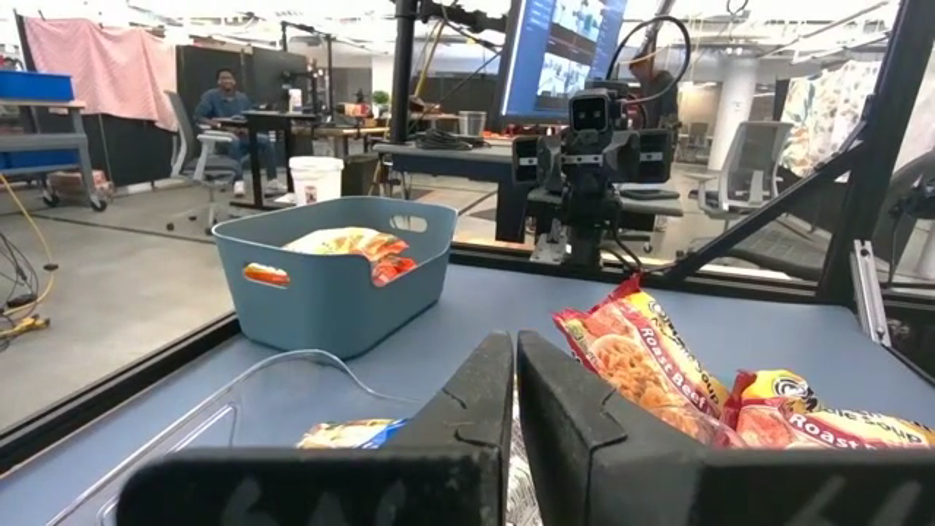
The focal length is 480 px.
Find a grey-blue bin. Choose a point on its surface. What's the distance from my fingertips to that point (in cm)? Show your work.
Where the fingertips would meet: at (515, 350), depth ≈ 11.0 cm
Grey-blue bin: at (332, 313), depth ≈ 44.9 cm
Forward = object depth - fingertip depth = 44.9 - 11.0 = 33.9 cm
Right of the fingertips ≈ -14.2 cm
Down from the fingertips ≈ 2.4 cm
Total distance = sqrt(forward^2 + right^2 + down^2) = sqrt(33.9^2 + (-14.2)^2 + 2.4^2) = 36.8 cm
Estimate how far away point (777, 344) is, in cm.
55.7
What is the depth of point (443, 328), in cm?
55.6
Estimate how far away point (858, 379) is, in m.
0.488
